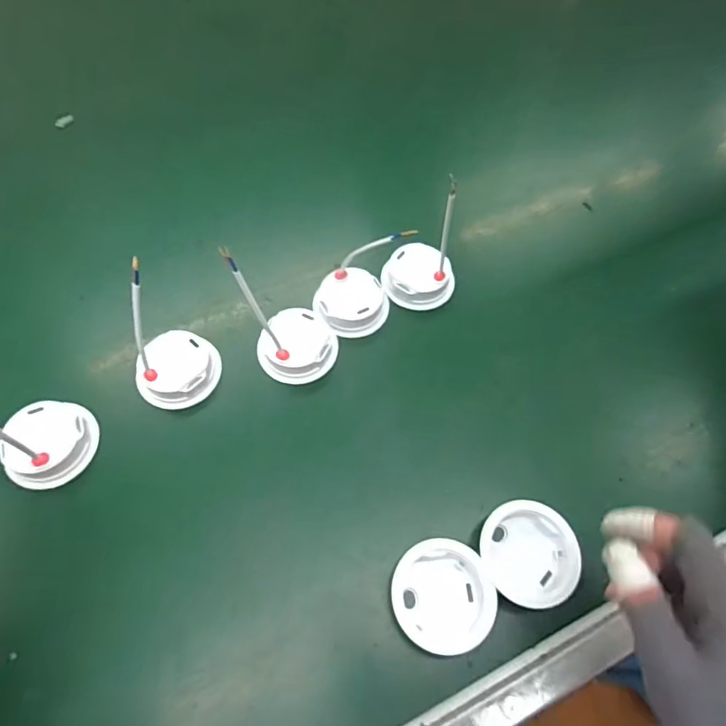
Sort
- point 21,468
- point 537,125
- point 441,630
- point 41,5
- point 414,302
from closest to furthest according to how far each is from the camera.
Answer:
point 441,630 → point 21,468 → point 414,302 → point 537,125 → point 41,5

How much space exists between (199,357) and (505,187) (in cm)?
43.3

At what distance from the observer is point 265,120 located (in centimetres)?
65.9

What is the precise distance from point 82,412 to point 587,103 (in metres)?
0.686

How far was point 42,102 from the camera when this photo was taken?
0.996 metres

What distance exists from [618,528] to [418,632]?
0.155 m

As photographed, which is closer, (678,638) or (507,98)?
(678,638)

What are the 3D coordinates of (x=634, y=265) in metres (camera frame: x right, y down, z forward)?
(0.300, -0.107, 0.556)

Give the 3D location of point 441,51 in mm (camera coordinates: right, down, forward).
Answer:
(104, -414, 668)

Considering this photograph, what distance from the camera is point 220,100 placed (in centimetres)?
64.5

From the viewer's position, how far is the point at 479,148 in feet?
2.165

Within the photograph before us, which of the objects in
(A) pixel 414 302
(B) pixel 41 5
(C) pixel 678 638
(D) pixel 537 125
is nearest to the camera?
(C) pixel 678 638

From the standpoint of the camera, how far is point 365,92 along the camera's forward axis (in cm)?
68.1

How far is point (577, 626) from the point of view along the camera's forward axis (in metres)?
0.369

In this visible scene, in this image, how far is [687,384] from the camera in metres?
0.496

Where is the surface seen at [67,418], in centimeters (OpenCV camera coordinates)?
(-24.2, 4.5, 41.2)

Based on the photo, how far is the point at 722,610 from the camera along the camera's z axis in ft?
0.823

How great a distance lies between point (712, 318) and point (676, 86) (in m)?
1.216

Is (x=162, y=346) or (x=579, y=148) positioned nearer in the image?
(x=162, y=346)

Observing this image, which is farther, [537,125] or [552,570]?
[537,125]

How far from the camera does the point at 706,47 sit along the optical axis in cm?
128.7

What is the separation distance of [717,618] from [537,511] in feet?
0.470

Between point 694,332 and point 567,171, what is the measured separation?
256mm
